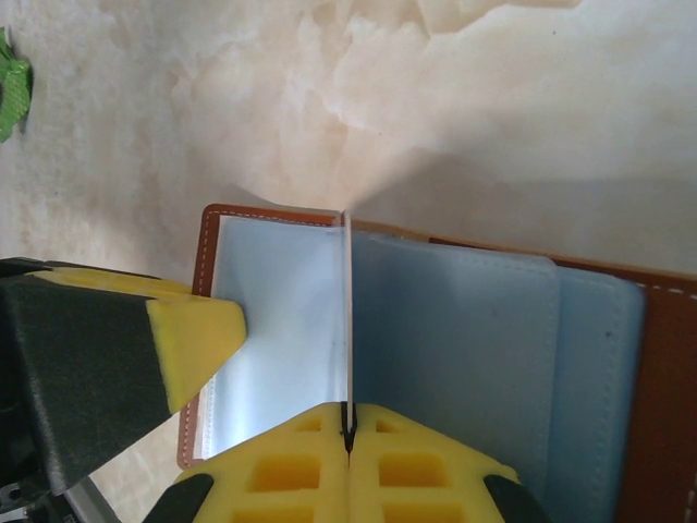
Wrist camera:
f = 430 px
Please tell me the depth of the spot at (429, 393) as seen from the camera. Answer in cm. 10.4 cm
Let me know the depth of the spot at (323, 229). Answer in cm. 13.3 cm
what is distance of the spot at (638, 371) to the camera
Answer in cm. 7.8 cm
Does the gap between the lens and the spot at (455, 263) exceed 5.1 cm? yes
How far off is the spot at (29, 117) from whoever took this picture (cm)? 34.3 cm
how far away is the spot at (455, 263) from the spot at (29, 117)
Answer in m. 0.391 m
